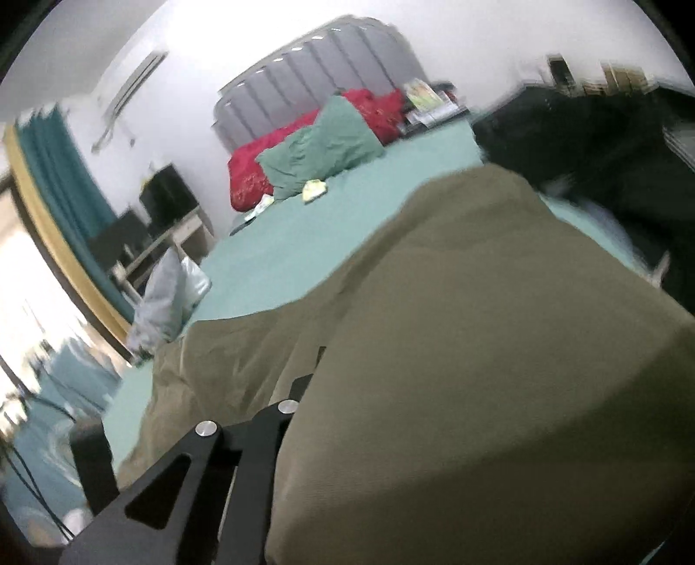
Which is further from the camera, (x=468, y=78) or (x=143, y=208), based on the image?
(x=143, y=208)

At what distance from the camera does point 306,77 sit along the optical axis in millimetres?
1357

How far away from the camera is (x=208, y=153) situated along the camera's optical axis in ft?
5.503

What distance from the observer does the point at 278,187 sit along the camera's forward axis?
1.268 metres

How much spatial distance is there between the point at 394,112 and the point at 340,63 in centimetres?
72.0

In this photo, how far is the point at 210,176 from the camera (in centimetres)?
179.1

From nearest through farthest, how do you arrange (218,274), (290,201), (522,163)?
1. (522,163)
2. (218,274)
3. (290,201)

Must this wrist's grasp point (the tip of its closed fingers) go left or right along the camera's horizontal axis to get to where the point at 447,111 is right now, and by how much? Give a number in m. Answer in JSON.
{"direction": "right", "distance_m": 0.460}

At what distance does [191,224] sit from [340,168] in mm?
1351

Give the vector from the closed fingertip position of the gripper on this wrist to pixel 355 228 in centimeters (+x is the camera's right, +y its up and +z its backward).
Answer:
(1.8, 15.7, -40.1)

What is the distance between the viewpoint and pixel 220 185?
6.036ft

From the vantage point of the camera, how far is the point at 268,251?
0.711m

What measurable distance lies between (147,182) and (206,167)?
0.512 meters

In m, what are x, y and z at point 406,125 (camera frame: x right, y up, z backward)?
(0.296, 0.797, -1.106)

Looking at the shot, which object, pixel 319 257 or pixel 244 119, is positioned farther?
pixel 244 119

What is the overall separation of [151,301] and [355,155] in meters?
0.926

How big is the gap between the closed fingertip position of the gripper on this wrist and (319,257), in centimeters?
39.7

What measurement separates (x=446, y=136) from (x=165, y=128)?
210.8cm

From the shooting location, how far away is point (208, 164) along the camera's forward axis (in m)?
1.729

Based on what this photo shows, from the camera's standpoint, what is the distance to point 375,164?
0.894 m

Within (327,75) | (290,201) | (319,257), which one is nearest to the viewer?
(319,257)

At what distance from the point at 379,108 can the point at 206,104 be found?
1364 mm

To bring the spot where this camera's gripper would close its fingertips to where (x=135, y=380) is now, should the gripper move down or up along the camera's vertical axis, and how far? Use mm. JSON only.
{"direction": "down", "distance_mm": 225}

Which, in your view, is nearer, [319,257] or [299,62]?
[319,257]

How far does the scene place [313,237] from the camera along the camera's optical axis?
0.611m

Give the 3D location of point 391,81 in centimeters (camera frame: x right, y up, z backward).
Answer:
(30.2, 137.1, -136.3)

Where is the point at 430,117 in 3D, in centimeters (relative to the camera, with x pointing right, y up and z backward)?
(38.5, 77.3, -98.8)
